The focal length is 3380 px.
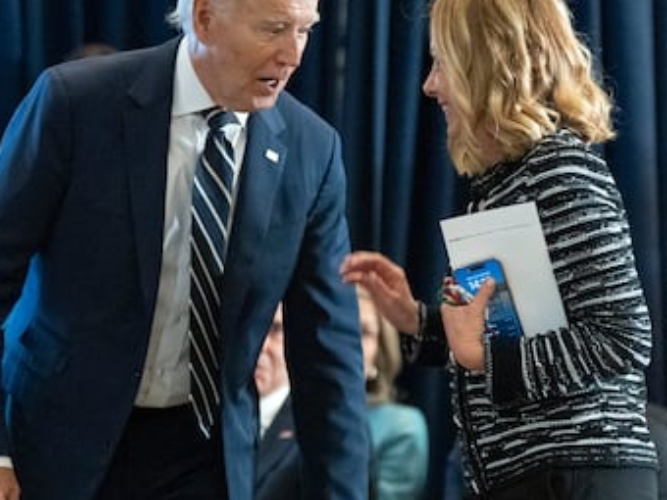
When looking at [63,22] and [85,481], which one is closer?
[85,481]

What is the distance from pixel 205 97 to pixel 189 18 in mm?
121

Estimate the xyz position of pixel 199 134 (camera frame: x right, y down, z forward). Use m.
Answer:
(-0.20, -0.18, 5.11)

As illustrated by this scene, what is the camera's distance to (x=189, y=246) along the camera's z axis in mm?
5041

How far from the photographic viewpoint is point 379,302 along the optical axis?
205 inches

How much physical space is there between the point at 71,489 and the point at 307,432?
0.55m

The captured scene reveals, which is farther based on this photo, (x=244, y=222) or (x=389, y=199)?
(x=389, y=199)

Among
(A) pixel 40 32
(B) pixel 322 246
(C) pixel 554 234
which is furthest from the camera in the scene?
(A) pixel 40 32

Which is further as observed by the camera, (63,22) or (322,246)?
(63,22)

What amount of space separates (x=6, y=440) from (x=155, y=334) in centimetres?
30

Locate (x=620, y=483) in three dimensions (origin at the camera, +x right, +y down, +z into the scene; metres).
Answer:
(0.39, 0.32, 4.58)

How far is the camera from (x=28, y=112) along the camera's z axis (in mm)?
5020

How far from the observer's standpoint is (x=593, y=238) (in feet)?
14.9

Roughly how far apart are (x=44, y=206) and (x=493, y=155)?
684mm

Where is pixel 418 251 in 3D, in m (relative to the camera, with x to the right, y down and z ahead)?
(0.25, 0.01, 9.83)

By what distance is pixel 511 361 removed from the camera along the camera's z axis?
4.54 m

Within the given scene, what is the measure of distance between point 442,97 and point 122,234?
0.54m

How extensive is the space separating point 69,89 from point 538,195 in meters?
0.80

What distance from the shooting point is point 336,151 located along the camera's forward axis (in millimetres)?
5470

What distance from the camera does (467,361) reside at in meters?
4.64

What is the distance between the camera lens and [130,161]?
4982 millimetres

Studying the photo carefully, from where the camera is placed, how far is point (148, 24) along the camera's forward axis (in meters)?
9.66

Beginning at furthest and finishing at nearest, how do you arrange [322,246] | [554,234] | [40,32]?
[40,32] > [322,246] > [554,234]
